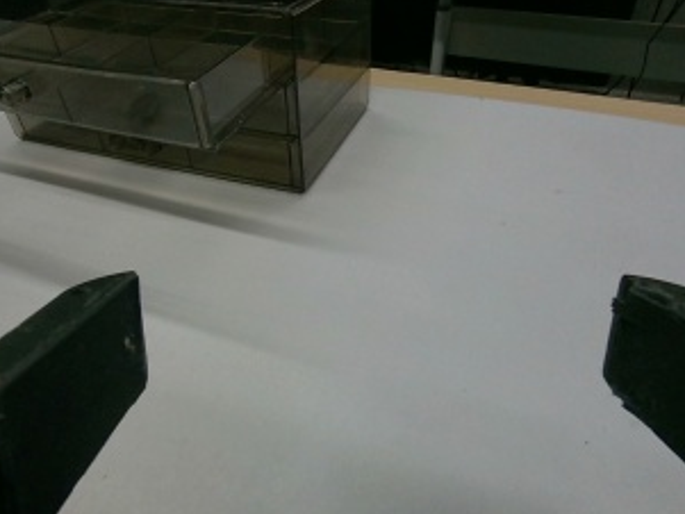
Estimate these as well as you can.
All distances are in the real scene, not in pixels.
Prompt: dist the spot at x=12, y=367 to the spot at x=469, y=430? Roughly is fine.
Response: Around 163 millimetres

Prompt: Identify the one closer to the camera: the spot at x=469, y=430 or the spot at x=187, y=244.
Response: The spot at x=469, y=430

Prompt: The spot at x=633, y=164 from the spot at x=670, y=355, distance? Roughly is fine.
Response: Around 304 millimetres

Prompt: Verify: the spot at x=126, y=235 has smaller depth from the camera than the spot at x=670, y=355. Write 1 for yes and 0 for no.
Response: 0

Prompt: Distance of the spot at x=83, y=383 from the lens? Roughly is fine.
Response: Around 70 millimetres

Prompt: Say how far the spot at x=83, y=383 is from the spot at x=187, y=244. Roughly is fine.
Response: Around 207 millimetres

